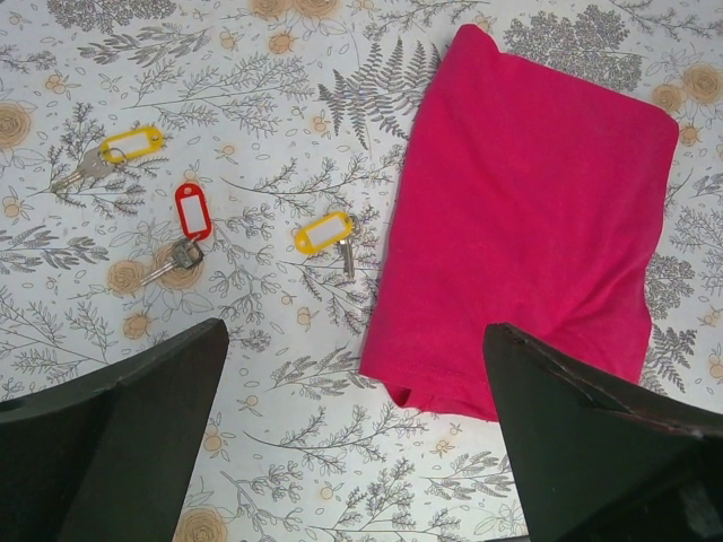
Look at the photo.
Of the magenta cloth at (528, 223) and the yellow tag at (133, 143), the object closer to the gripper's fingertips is the magenta cloth.
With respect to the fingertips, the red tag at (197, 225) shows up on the left side of the frame.
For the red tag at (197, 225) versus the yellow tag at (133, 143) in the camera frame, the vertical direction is down.
